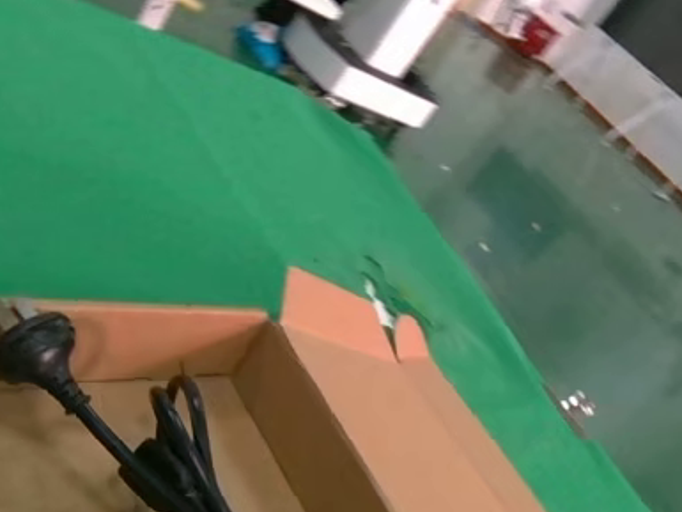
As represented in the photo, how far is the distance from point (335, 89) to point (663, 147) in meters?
4.11

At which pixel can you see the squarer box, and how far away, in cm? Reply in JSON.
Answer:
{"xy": [367, 456], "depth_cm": 38.6}

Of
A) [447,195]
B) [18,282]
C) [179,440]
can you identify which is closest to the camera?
[179,440]

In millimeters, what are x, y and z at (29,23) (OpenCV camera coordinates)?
(-273, -204, 660)

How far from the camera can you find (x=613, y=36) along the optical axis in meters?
6.32

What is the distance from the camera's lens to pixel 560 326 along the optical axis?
10.293ft

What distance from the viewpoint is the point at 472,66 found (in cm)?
583.5

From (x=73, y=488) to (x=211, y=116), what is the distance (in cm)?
48.3

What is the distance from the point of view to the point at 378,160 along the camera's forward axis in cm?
94.3

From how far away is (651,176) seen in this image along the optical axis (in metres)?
5.85

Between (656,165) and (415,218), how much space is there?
18.977ft

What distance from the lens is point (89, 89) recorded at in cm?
63.3

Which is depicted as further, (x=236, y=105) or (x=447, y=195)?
(x=447, y=195)

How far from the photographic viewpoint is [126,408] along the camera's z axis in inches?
14.93

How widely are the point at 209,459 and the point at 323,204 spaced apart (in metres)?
0.45

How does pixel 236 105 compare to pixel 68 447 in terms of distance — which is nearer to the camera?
pixel 68 447

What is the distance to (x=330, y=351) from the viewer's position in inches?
18.37

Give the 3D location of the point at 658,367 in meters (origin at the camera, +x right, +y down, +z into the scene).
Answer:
(1.650, 0.578, 3.428)
